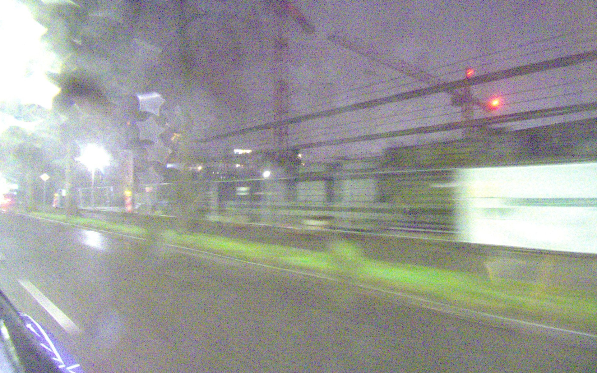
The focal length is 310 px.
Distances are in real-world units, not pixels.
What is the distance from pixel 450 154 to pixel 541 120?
12.5 ft

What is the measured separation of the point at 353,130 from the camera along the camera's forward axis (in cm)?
1912

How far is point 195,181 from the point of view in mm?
33584

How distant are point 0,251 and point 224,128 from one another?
2217 centimetres

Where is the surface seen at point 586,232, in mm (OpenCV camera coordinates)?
(5763, 904, 6099)

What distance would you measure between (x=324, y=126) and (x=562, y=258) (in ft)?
50.7

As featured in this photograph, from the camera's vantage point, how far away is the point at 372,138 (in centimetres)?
1844

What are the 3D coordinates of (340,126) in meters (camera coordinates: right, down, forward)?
(3.00, -3.62, 19.71)

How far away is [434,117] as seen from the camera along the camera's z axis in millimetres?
16127

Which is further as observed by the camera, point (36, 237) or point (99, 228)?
point (99, 228)

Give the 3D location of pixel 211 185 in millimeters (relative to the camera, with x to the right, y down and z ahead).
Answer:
(-3778, 13, 14253)

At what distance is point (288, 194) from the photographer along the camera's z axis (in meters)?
24.5

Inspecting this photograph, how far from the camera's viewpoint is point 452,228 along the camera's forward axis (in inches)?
459

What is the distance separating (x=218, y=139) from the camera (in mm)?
28794

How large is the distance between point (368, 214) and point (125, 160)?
168 feet

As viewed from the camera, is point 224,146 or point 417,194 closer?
point 417,194

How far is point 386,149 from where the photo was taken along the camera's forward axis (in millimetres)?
19164

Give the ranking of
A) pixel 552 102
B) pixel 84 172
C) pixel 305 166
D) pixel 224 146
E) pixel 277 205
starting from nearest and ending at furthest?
pixel 552 102 < pixel 305 166 < pixel 277 205 < pixel 224 146 < pixel 84 172

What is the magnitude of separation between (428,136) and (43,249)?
670 inches

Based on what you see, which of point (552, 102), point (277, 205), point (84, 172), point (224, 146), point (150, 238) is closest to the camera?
point (150, 238)

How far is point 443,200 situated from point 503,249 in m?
10.3

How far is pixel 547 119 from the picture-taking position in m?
13.5

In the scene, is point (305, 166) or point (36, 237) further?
point (305, 166)
